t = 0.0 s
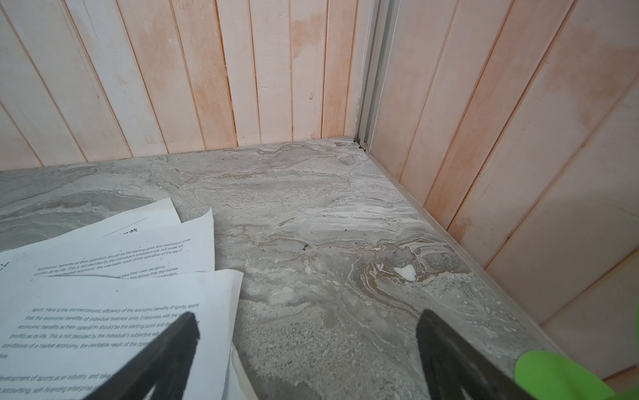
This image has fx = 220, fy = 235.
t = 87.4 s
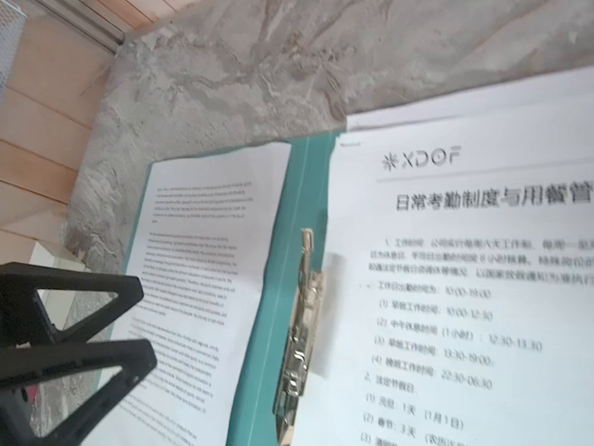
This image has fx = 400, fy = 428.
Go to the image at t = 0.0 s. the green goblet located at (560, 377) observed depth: 16cm
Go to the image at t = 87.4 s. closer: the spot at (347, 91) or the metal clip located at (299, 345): The metal clip located at (299, 345)
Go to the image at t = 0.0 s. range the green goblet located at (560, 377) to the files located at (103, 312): 37cm
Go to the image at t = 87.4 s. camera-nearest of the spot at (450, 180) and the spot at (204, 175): The spot at (450, 180)
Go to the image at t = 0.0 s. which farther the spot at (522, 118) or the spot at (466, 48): The spot at (466, 48)
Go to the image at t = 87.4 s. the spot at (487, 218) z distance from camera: 21cm
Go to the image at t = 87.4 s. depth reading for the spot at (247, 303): 30cm
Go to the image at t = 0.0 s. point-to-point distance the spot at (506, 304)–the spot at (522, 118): 18cm
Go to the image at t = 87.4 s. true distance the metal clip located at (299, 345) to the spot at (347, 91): 17cm
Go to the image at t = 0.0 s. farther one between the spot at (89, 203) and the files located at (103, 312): The spot at (89, 203)
